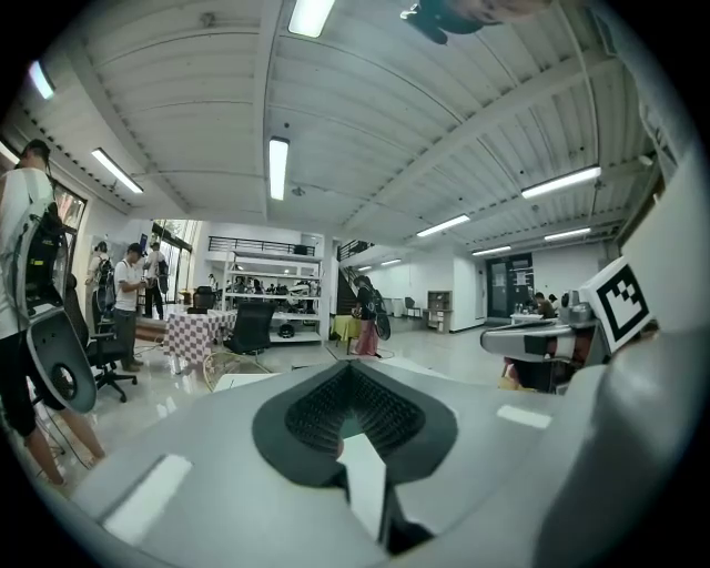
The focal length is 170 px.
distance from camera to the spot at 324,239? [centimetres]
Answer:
It's 416 centimetres away.
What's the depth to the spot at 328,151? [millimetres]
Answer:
1894 millimetres.
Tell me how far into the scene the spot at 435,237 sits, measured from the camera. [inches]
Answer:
It's roughly 195 inches from the lens.
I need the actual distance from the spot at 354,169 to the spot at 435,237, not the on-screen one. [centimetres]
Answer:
Roughly 378 centimetres in a straight line.
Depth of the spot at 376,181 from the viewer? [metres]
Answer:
Roughly 2.51 metres from the viewpoint.
